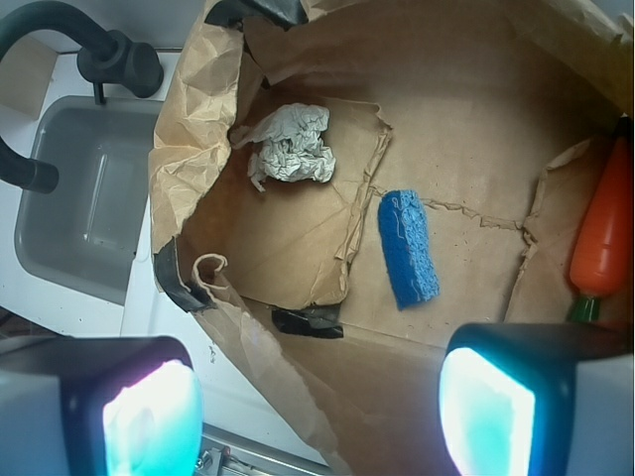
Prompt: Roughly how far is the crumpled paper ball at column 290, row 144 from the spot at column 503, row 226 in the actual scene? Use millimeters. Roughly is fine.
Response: I'd say 145 mm.

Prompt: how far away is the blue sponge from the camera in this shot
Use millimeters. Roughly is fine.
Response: Roughly 190 mm from the viewpoint.

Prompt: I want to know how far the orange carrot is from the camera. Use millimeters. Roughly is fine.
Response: Approximately 170 mm.

